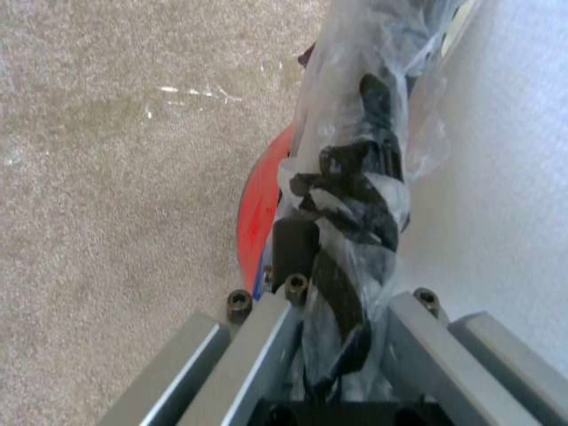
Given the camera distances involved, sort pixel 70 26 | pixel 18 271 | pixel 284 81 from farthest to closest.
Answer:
pixel 284 81
pixel 70 26
pixel 18 271

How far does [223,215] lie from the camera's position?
422 mm

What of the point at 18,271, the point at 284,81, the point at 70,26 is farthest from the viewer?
the point at 284,81

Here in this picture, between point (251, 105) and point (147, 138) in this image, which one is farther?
point (251, 105)

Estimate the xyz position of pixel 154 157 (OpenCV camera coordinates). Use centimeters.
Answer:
(-17.4, -5.7, 38.9)

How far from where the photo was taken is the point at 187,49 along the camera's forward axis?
1.411 ft

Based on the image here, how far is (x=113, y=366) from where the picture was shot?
343mm

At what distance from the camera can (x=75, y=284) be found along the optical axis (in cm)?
33.6

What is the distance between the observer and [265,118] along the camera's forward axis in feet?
1.540

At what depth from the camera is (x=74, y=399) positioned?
32.7 cm

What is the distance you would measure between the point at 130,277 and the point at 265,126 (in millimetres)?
256

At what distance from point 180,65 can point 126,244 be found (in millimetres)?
206

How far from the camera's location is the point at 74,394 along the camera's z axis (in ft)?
1.072

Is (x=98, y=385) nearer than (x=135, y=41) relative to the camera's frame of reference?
Yes

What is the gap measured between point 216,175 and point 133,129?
0.388ft

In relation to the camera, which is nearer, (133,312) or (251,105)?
(133,312)

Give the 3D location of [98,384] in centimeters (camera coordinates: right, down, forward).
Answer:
(-21.7, 15.0, 33.6)

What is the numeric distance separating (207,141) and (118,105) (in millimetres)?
119

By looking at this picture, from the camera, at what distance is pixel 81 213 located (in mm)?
347

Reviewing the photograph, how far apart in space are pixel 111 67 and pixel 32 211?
0.544 ft

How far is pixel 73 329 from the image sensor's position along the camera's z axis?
33.0cm

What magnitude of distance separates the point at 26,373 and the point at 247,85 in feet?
1.284

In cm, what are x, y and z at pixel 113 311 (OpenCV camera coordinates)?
(-20.6, 8.9, 34.8)
